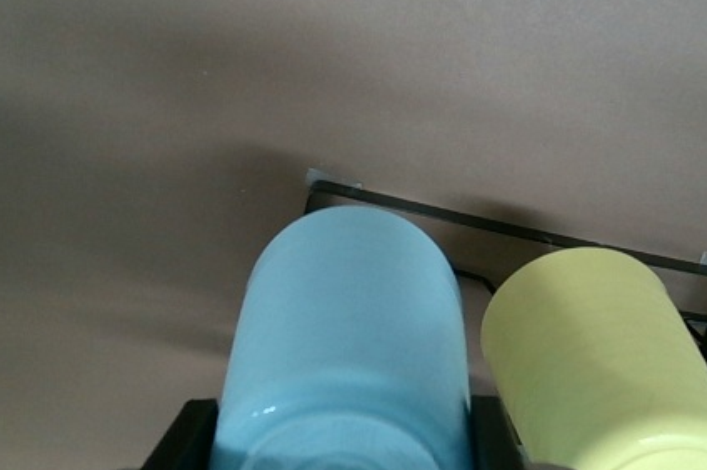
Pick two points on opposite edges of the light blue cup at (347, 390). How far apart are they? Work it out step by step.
Real span ≈ 5.6 cm
Opposite edges: (224, 390), (467, 390)
Span in pixels = 467 − 224 = 243 px
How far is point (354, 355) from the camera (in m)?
0.141
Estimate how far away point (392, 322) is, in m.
0.156
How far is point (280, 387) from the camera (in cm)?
13.4
